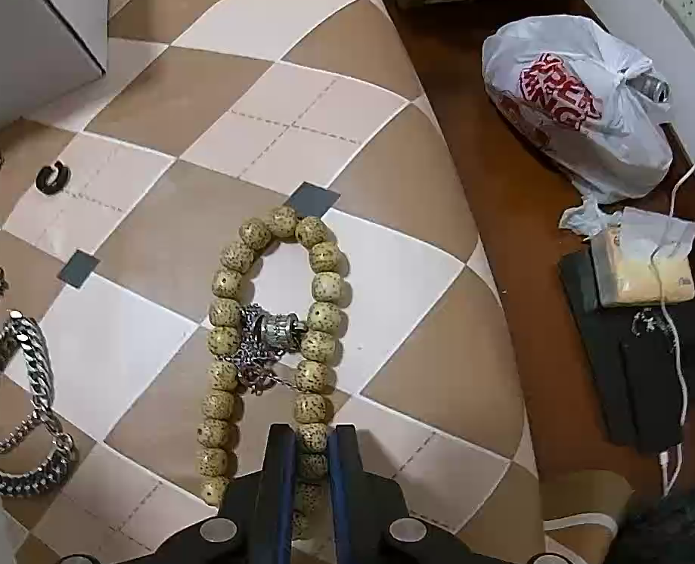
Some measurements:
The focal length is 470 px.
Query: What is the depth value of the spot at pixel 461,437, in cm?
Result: Its depth is about 12.5 cm.
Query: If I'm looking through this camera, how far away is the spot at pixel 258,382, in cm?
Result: 13.2 cm, roughly.
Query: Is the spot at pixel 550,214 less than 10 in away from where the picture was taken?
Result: no
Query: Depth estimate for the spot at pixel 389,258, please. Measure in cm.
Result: Roughly 13.8 cm.
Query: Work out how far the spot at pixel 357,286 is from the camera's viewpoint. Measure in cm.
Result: I'd estimate 13.7 cm.
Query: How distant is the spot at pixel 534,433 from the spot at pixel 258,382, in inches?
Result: The distance is about 19.9 in.
